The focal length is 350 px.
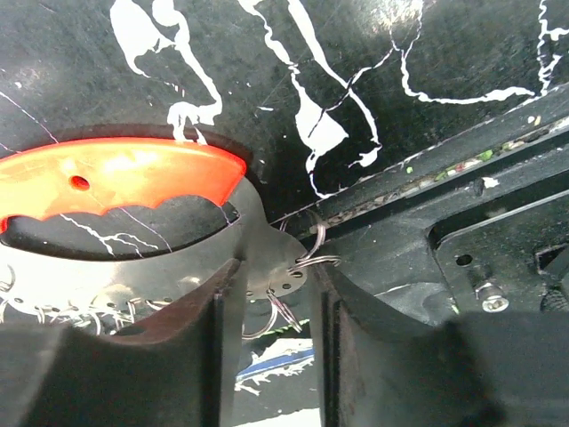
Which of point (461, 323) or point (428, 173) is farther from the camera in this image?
point (428, 173)

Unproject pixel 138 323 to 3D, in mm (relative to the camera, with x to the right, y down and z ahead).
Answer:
(-33, 24, 78)

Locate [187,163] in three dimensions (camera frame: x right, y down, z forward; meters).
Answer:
(-0.033, -0.018, 0.118)

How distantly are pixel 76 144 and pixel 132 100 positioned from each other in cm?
2.5

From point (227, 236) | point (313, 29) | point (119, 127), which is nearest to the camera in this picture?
point (313, 29)

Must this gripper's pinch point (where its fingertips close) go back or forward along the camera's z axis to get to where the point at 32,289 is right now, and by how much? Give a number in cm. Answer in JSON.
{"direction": "forward", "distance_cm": 1.9}

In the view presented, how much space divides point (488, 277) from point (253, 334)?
0.116 m

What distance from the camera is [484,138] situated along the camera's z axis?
113mm

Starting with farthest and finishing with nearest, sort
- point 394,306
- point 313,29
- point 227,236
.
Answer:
point 394,306 > point 227,236 > point 313,29

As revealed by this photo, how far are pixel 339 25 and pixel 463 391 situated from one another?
93mm

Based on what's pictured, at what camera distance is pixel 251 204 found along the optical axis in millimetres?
132

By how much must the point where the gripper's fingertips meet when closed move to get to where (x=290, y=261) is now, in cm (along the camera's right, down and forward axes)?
(1.0, 0.3, 0.2)

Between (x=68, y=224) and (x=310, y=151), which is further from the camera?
(x=68, y=224)

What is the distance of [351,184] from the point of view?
126 mm

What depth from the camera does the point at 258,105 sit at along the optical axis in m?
0.111

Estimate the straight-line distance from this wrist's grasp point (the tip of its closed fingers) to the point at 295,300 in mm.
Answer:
32

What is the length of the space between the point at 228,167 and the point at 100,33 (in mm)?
54

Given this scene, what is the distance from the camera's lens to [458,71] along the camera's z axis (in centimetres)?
10.1

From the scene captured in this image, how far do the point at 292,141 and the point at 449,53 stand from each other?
2.08 inches

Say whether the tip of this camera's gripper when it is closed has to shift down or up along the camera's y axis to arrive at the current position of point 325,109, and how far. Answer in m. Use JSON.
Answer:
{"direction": "up", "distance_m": 0.051}

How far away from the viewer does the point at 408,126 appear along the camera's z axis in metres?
0.112

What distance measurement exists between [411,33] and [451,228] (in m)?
0.072

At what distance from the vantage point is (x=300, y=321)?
6.92 inches

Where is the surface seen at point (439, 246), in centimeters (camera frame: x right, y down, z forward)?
(6.2, 1.2, 13.9)

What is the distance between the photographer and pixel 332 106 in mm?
110

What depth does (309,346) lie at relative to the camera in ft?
0.607

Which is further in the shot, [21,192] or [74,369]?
[21,192]
